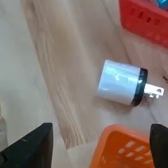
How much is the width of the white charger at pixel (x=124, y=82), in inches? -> A gripper closing on the white charger at pixel (x=124, y=82) needs an opening of about 1.2 inches.
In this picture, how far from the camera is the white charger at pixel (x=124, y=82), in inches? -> In camera coordinates, the white charger at pixel (x=124, y=82) has a depth of 7.0 inches.
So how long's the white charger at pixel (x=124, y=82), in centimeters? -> At its longest, the white charger at pixel (x=124, y=82) measures roughly 5.2 centimeters.
